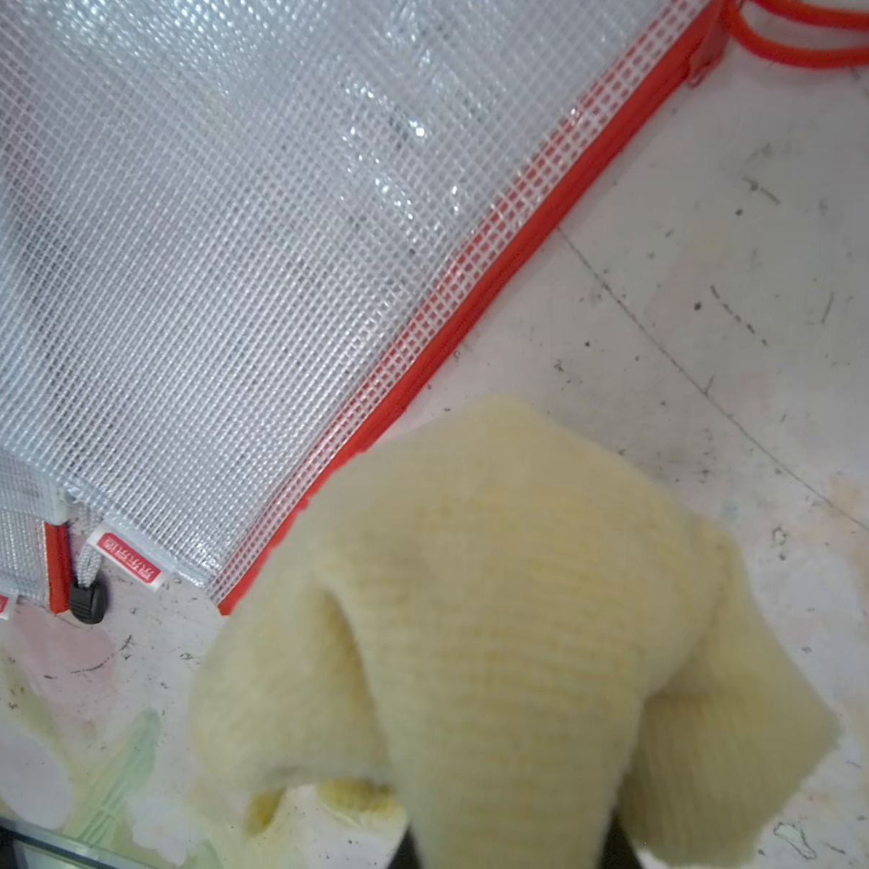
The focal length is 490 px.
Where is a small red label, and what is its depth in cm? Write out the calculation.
Location: (110, 541)
Edges: (101, 537), (156, 579)
Apparent span = sqrt((156 - 101)^2 + (579 - 537)^2) = 69 px
Physical span: about 2.7 cm
Distance from the camera = focal length * physical span / apparent span = 490 * 2.7 / 69 = 19.2 cm
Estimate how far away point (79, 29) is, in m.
0.14
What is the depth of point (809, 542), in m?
0.15
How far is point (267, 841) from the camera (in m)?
0.23
